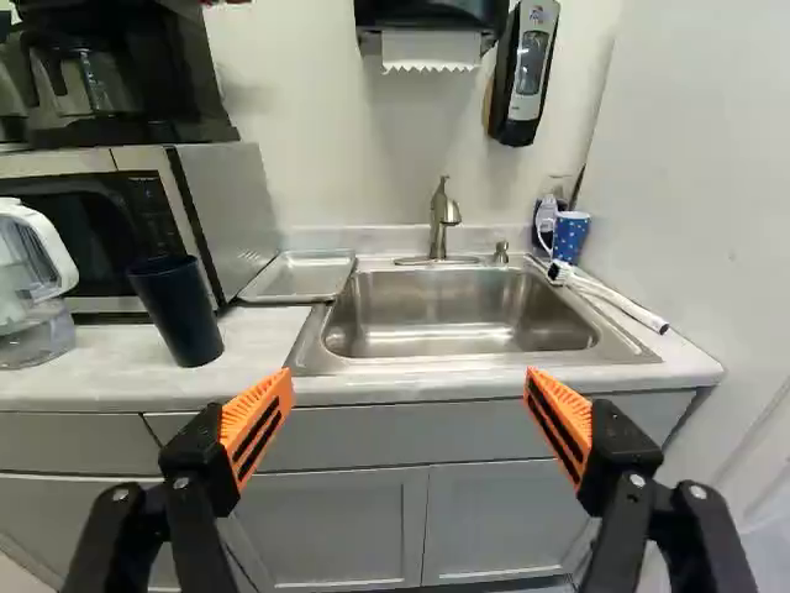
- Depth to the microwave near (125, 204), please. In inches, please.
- approx. 17.7 in
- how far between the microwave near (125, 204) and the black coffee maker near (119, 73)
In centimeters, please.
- approx. 24.1 cm
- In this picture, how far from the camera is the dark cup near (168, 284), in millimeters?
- approx. 382 mm
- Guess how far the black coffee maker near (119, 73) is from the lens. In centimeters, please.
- approx. 47.0 cm
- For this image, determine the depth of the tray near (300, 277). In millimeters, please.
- approx. 734 mm
